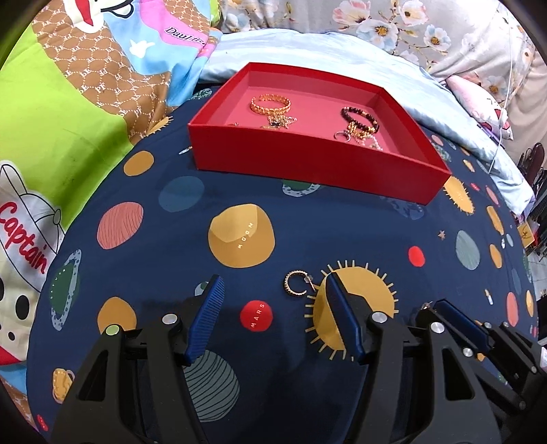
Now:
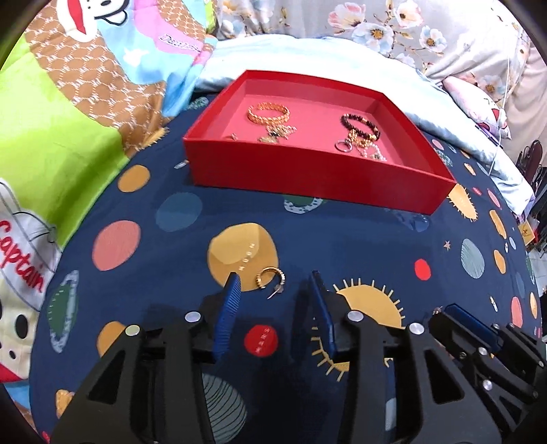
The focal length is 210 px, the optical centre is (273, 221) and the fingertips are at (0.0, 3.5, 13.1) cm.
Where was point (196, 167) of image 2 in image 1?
[199, 152]
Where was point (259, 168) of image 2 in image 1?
[260, 154]
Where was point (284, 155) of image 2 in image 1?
[284, 142]
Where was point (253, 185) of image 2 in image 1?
[254, 170]
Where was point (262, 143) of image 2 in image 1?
[263, 130]
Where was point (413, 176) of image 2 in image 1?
[409, 165]
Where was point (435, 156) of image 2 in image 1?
[432, 150]
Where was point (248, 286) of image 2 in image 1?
[245, 263]
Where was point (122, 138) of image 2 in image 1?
[128, 125]
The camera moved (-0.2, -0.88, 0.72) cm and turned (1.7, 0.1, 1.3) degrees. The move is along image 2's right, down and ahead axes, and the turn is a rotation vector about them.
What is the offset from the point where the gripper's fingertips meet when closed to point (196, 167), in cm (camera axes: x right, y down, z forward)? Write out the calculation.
In image 1: (199, 152)
Lens distortion: small
Without the rotation = (199, 152) rotated by (-1.7, -0.1, -1.3) degrees = (198, 160)
Shift in y = 160 - 167 = -7 px, too small to triangulate
Depth: about 15.8 cm
Right of the camera: about -6.3 cm
Down from the camera: about -4.4 cm
From the fingertips = (right, down, depth) - fingertips = (-6.3, -4.4, 15.8) - (0.0, 3.5, 13.1) = (-6.3, -7.9, 2.7) cm
Would closing now pinch that exact spot? no
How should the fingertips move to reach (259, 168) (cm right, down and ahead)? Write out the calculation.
In image 1: (260, 154)
Lens distortion: small
Without the rotation = (260, 154) rotated by (-1.7, -0.1, -1.3) degrees = (258, 161)
Shift in y = 161 - 168 = -7 px, too small to triangulate
Depth: about 15.5 cm
Right of the camera = (x - centre x) * depth / focal length = (259 - 273) * 15.5 / 210 = -1.0 cm
Down from the camera = (y - centre y) * depth / focal length = (168 - 221) * 15.5 / 210 = -3.9 cm
From the fingertips = (right, down, depth) - fingertips = (-1.0, -3.9, 15.5) - (0.0, 3.5, 13.1) = (-1.0, -7.4, 2.4) cm
Would closing now pinch that exact spot? no
